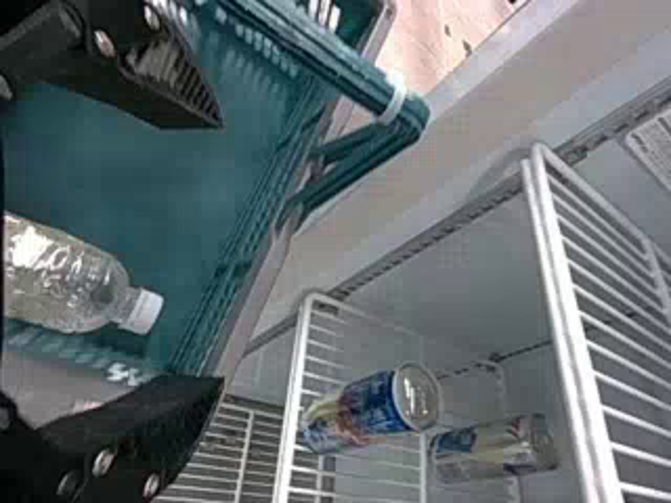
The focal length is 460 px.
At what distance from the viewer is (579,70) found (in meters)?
0.254

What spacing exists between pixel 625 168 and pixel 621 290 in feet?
0.294

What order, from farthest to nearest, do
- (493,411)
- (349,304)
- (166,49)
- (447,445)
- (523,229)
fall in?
(493,411) → (349,304) → (447,445) → (523,229) → (166,49)

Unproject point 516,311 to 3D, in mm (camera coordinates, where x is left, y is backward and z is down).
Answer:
(-213, -515, 70)

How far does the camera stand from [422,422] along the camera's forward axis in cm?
32.5

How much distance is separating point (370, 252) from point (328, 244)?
1.59 inches

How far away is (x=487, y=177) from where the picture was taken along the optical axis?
33.4 cm

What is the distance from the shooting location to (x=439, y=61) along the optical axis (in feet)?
5.934

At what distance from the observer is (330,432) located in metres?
0.389

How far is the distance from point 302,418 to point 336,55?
14.26 inches

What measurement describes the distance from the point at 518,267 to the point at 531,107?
195mm

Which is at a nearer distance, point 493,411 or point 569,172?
point 569,172

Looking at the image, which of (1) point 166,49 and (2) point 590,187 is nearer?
(1) point 166,49

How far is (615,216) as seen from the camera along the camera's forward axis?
1.107 feet

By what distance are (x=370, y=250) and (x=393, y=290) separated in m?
0.082

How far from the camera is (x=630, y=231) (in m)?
0.348

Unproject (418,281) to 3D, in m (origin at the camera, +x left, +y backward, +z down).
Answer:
(-0.087, -0.471, 0.032)

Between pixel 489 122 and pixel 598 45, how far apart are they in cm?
7.7

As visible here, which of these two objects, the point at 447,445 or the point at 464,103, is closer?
the point at 464,103

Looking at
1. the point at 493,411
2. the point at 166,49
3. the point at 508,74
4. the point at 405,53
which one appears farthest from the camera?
the point at 405,53

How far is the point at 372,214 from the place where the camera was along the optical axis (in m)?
0.386

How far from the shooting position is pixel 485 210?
14.37 inches

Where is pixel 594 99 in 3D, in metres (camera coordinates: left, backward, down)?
(-0.162, -0.268, -0.096)
